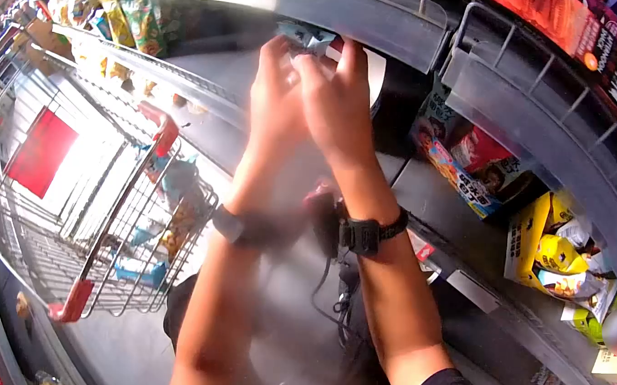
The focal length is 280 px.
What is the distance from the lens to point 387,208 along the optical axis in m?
0.261

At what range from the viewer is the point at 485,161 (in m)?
0.321

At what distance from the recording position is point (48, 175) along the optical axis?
20.49 inches

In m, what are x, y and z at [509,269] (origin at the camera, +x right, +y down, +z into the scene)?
(0.328, 0.114, 0.353)

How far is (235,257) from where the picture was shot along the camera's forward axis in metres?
0.255

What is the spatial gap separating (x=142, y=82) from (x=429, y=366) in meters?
1.348

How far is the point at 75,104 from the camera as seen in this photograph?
553 mm

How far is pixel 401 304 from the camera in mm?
279

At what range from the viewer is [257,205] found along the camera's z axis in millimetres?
257

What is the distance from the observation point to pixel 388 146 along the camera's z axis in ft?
1.557

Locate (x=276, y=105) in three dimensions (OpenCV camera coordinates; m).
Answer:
(-0.031, -0.087, 0.268)

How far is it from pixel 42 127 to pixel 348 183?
2.559 feet

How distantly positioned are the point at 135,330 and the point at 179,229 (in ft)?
2.469

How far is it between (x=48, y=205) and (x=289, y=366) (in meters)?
0.938

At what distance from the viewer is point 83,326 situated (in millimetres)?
778

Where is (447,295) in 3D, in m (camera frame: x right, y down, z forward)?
(0.234, 0.164, 0.400)
